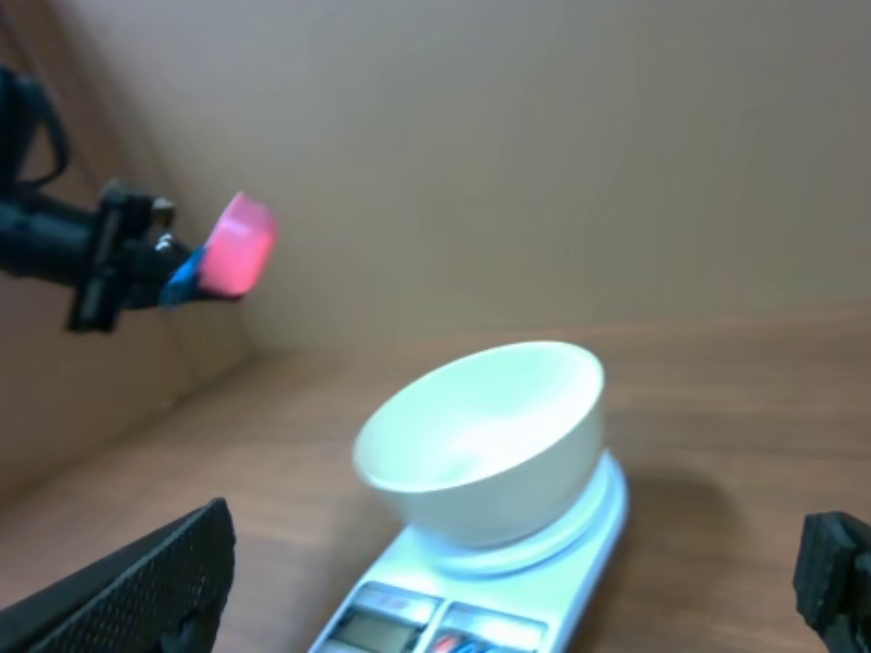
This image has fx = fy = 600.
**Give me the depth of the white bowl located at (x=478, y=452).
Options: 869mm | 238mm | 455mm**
455mm

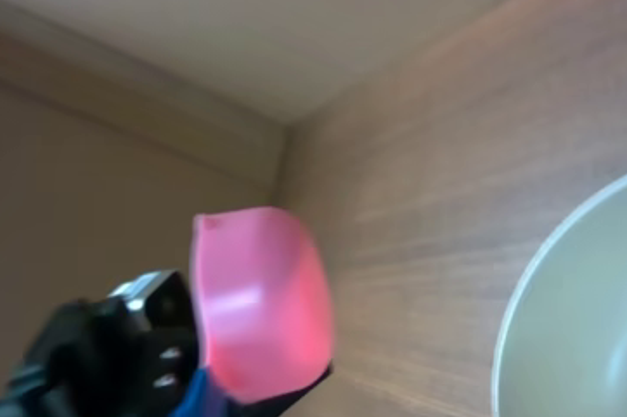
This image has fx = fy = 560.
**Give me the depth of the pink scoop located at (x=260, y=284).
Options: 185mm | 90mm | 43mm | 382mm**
185mm

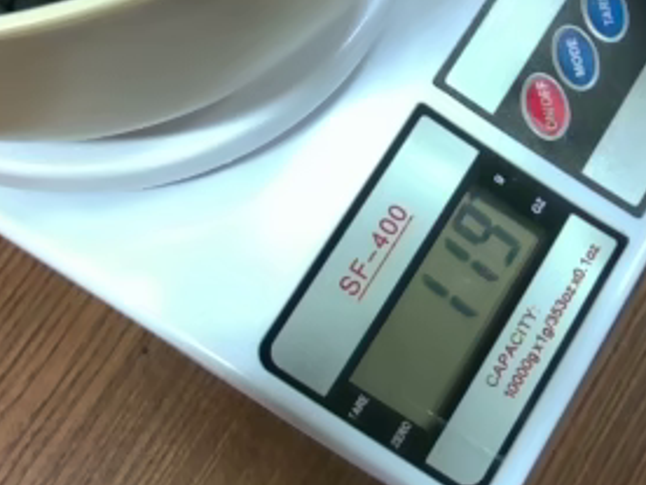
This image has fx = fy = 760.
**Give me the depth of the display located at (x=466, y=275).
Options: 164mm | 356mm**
164mm

